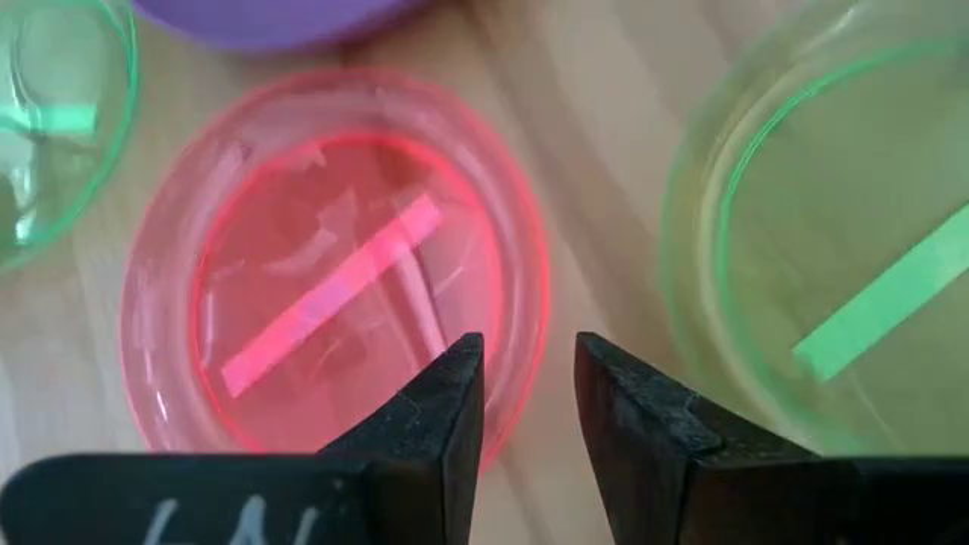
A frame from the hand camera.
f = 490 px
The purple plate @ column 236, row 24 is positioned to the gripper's left.
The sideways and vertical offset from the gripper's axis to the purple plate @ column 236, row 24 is 10.9 cm left and 8.3 cm up.
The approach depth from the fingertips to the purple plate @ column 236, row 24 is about 11.5 cm.
